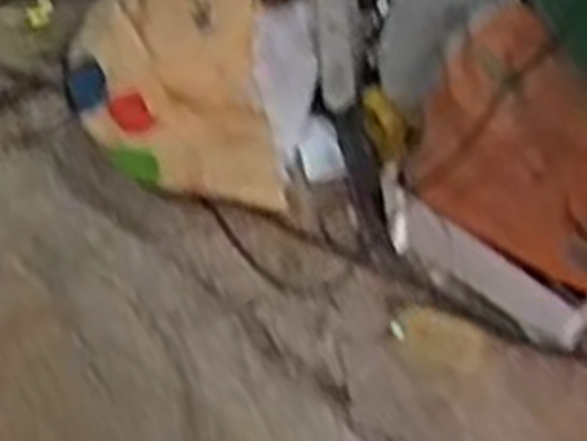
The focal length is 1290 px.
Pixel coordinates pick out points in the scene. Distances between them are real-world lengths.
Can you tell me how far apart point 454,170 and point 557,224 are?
0.477ft

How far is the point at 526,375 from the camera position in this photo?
1.601 meters

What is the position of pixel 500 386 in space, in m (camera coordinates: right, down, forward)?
(0.257, 0.206, 1.593)

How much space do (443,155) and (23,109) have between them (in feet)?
2.218

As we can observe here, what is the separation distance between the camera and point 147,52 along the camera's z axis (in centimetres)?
181.6

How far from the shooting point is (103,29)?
180.5 cm

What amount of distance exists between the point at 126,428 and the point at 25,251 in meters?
0.312

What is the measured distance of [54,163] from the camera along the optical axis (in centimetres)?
183.2

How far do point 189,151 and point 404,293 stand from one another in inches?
13.78

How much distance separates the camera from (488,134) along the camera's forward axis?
1455 millimetres

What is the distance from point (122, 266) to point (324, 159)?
32.5 cm

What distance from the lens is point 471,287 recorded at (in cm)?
167.5

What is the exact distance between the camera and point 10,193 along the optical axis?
1.809 m

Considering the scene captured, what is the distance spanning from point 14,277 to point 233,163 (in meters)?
1.138

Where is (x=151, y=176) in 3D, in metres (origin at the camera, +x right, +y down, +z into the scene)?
(-0.193, -0.059, 1.757)

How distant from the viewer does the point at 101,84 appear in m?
1.748

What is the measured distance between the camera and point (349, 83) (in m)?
1.829

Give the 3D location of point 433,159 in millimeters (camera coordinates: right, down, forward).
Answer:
(169, -73, 1557)
